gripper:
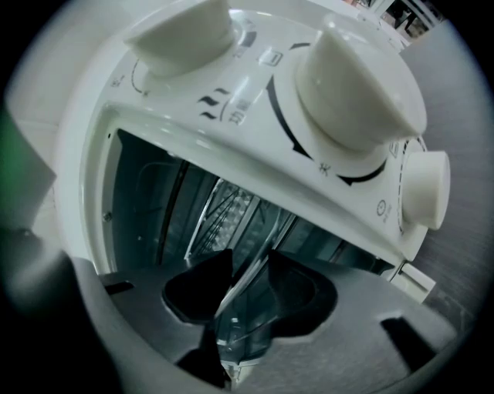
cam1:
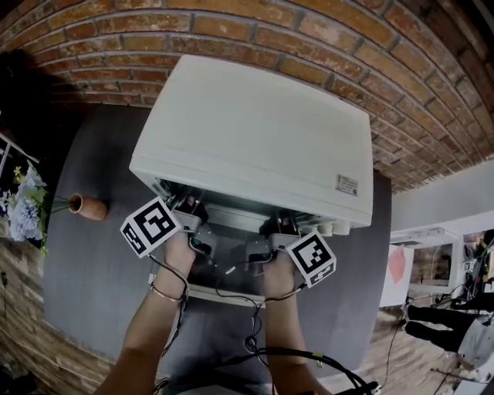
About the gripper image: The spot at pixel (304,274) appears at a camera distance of 5.4 centimeters.
